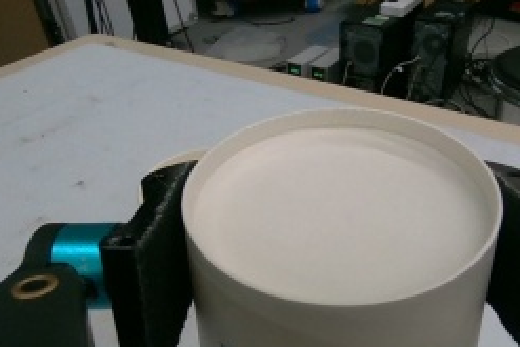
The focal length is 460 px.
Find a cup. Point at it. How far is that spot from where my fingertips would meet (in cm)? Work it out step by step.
Where the fingertips would meet: at (332, 244), depth: about 11.2 cm
Cup: at (342, 202), depth: about 9.0 cm
Forward = object depth - fingertip depth = 9.0 - 11.2 = -2.2 cm
Right of the fingertips: about 0.0 cm
Down from the fingertips: about -1.0 cm
Distance = sqrt(forward^2 + right^2 + down^2) = sqrt((-2.2)^2 + 0.0^2 + (-1.0)^2) = 2.4 cm
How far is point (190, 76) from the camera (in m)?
0.577
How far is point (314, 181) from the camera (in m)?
0.095
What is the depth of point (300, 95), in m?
0.520
